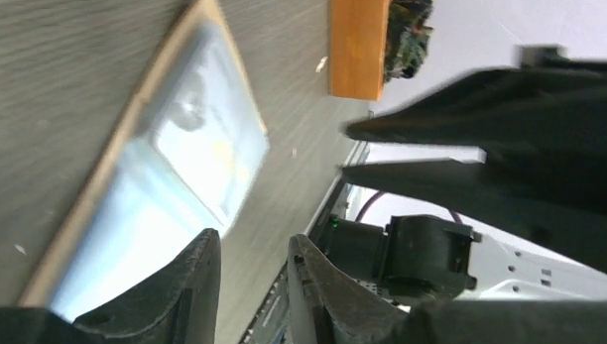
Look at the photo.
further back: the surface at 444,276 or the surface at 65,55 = surface at 444,276
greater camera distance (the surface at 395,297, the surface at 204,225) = surface at 395,297
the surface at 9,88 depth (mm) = 104
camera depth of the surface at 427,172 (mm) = 189
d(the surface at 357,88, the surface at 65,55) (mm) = 322
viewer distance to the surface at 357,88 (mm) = 416
